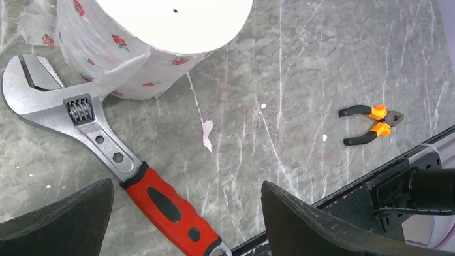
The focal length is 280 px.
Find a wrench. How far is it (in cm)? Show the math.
Position in the image: (64, 109)
Endpoints: (10, 62), (212, 228)
Size in pixels = sqrt((212 - 10)^2 + (228 - 62)^2) = 261 px
Real size: about 21.4 cm
Distance from the camera = focal length * real size / size in pixels = 280 * 21.4 / 261 = 23.0 cm
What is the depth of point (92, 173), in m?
0.235
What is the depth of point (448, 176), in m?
0.390
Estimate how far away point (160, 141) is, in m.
0.265
